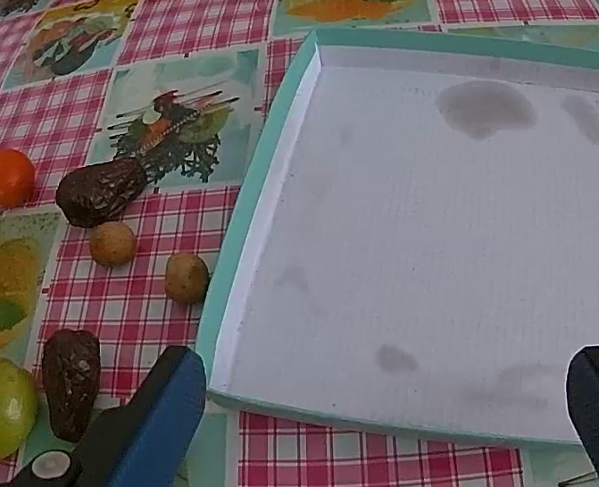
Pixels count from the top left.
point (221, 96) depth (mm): 357
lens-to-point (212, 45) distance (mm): 381
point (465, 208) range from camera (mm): 275
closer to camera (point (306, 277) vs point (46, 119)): point (306, 277)
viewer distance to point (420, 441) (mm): 221
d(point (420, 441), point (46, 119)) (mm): 344
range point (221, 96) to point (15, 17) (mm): 308
